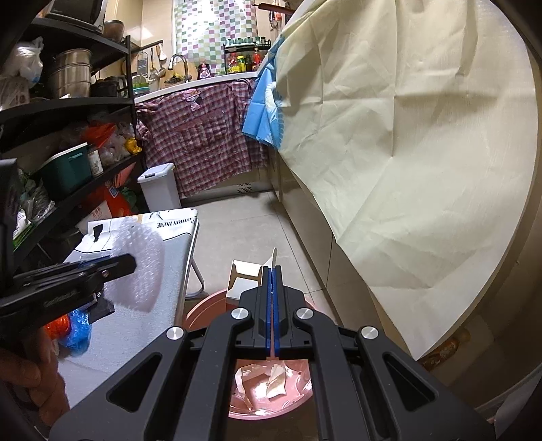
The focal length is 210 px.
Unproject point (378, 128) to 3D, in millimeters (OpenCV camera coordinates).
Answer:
(104, -91, 167)

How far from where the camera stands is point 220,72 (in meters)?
1.438

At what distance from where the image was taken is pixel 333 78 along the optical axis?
9.82 inches

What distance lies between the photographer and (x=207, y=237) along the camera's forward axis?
1048mm

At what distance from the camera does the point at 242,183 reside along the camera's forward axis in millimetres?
1419

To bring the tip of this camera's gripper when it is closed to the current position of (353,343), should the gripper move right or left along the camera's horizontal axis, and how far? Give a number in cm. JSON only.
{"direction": "right", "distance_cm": 3.1}

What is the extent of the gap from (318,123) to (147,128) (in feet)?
3.865

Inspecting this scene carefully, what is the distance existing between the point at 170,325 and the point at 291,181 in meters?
0.674

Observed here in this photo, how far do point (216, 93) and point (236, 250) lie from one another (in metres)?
0.931

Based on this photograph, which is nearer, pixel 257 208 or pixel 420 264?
pixel 420 264

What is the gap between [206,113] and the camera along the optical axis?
110.2 centimetres

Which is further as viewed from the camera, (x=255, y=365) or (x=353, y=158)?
(x=255, y=365)

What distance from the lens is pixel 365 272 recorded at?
149 mm

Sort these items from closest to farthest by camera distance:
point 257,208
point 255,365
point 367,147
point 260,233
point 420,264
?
1. point 420,264
2. point 367,147
3. point 255,365
4. point 260,233
5. point 257,208

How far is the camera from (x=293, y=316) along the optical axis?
0.256 feet

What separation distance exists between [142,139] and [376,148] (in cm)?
132.2

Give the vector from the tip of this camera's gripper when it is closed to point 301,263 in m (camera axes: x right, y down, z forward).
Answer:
(0.124, 0.129, 0.699)

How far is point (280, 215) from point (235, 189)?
1.459 feet

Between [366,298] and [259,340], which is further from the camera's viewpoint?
[366,298]

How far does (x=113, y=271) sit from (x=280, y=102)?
0.516 m

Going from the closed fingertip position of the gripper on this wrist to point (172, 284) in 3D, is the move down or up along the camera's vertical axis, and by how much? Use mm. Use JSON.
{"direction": "down", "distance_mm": 73}

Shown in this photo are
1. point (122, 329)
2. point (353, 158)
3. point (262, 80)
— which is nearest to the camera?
point (353, 158)

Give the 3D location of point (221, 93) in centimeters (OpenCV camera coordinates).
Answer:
(-29.7, -77.9, 105.7)

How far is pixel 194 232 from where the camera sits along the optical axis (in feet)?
1.635

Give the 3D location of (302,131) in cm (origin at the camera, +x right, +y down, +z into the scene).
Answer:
(6.5, -18.4, 39.2)

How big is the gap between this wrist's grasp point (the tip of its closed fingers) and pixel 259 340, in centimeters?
6.1

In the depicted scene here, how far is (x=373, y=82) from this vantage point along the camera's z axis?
0.159m
